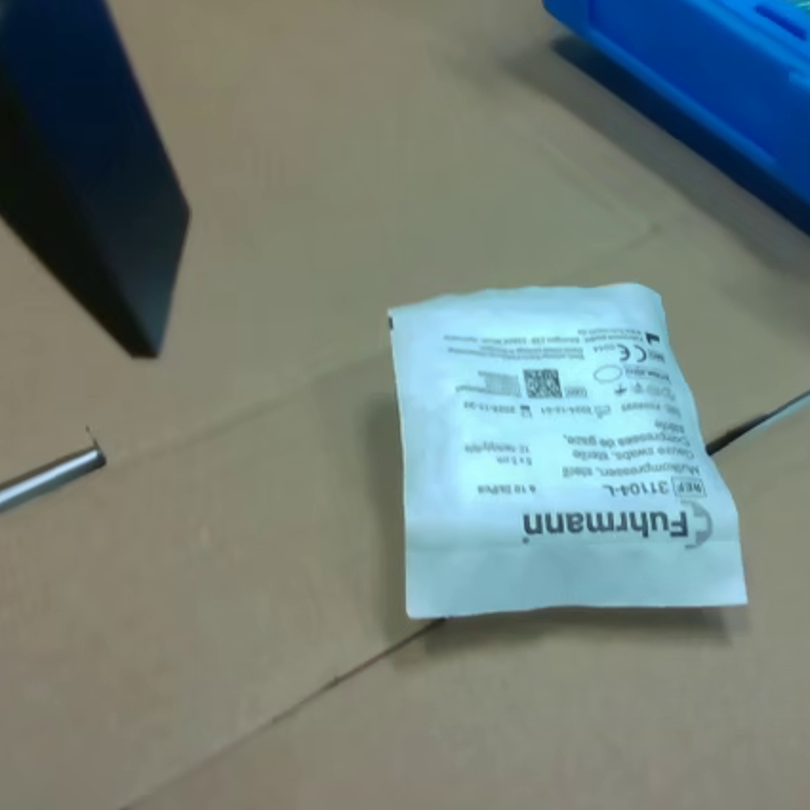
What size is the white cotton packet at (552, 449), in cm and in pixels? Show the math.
Real size: about 6.7 cm
Edges: (404, 458), (701, 442)
Size in pixels = sqrt((701 - 404)^2 + (458 - 442)^2) = 297 px
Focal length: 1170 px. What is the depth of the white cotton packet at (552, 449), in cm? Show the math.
Distance = focal length * real size / size in pixels = 1170 * 6.7 / 297 = 26.4 cm
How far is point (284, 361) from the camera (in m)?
0.30
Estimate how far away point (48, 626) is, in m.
0.24
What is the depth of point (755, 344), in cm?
33.0
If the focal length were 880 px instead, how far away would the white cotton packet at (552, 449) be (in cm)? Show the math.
Distance = focal length * real size / size in pixels = 880 * 6.7 / 297 = 19.9 cm
